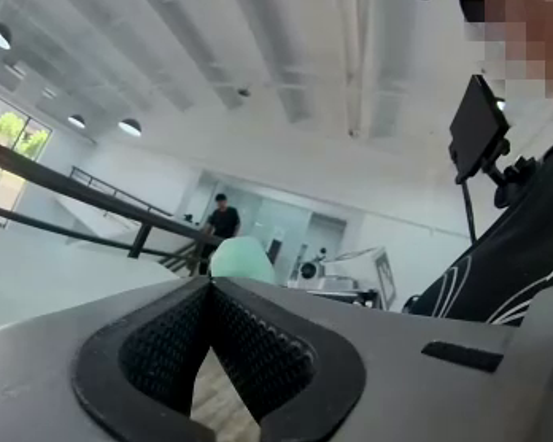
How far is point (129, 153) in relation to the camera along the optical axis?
540.9 centimetres

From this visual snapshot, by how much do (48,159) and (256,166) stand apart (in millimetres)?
5592

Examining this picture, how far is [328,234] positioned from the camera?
5970mm

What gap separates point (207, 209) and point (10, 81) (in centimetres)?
617.2

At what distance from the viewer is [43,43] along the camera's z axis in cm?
264.3

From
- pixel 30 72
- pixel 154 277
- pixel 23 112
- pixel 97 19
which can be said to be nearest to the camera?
pixel 154 277

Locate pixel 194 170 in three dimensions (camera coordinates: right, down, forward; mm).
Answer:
(-1880, -1138, 5297)

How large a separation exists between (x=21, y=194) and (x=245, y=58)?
680.5 cm

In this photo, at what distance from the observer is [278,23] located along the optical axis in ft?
8.316

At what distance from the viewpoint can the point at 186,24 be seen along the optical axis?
111.22 inches

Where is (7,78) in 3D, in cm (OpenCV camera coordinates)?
(-630.2, -312.0, 268.5)

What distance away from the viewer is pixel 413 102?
125.60 inches

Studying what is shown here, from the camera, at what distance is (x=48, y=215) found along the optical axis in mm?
4753

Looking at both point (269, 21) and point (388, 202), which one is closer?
point (269, 21)

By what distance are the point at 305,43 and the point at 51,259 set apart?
141.45 inches

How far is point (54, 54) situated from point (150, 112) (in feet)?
9.882

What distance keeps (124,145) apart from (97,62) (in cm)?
243.6

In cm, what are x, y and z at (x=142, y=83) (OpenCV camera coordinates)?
(-299.5, -313.1, 430.2)

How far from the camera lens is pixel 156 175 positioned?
208.95 inches

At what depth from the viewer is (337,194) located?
4367mm

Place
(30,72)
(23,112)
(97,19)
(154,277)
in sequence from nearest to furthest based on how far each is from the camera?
(154,277)
(97,19)
(30,72)
(23,112)

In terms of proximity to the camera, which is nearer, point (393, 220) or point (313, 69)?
point (313, 69)

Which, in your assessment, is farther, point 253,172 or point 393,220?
point 253,172
